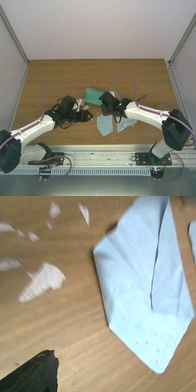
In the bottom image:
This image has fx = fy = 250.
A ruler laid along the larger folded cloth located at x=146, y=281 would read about 0.157 m.
